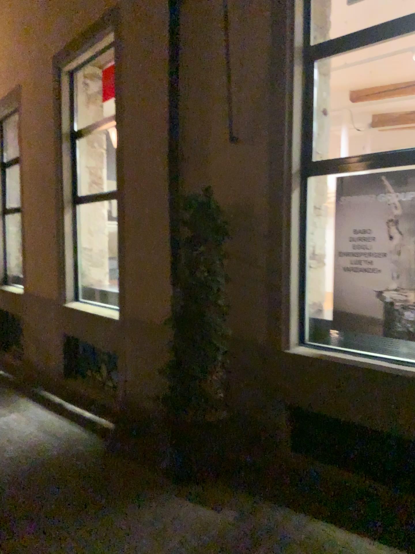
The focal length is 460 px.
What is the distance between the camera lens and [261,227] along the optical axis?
3600 mm

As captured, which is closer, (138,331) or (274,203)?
(274,203)

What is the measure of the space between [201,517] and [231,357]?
1196 mm

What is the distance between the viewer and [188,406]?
3379mm

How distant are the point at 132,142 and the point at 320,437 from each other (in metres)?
3.20

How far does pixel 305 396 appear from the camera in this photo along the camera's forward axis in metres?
3.39

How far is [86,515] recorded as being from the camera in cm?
301

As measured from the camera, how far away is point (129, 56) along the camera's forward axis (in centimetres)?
461

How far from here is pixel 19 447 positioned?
13.4 ft

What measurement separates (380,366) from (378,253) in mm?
759

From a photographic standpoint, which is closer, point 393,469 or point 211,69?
point 393,469

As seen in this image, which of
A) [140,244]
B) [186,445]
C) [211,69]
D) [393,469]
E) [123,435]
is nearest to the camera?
[393,469]

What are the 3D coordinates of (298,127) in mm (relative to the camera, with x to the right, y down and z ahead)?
(680, -1061, 3445)

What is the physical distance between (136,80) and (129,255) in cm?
172

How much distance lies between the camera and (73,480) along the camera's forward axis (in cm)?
348

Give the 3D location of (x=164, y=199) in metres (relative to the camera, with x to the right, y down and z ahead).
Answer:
(-0.40, -0.67, 4.35)

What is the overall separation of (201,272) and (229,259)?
1.03 ft

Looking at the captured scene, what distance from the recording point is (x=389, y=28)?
306 cm

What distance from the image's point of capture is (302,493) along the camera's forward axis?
123 inches

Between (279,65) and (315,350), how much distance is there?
6.97 ft

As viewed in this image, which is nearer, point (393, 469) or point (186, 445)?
point (393, 469)

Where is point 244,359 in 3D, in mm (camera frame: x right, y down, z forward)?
(301, 705, 3713)

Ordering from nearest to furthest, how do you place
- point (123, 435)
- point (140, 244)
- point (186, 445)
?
1. point (186, 445)
2. point (123, 435)
3. point (140, 244)
